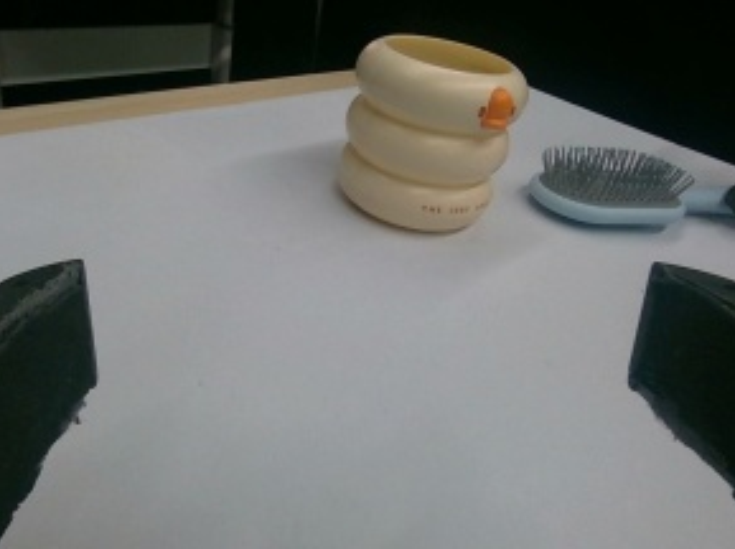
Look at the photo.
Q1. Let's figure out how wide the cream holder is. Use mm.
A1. 97 millimeters

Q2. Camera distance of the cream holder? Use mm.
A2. 307 millimeters

